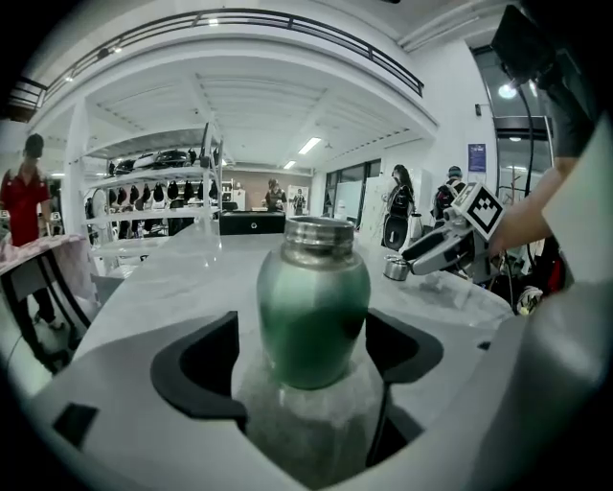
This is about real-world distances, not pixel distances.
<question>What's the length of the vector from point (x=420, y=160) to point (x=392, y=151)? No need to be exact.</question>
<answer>0.8 metres</answer>
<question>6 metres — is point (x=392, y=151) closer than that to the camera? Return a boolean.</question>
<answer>true</answer>
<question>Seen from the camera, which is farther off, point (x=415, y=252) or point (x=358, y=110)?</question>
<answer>point (x=358, y=110)</answer>
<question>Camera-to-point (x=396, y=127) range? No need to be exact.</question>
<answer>2.3 metres</answer>
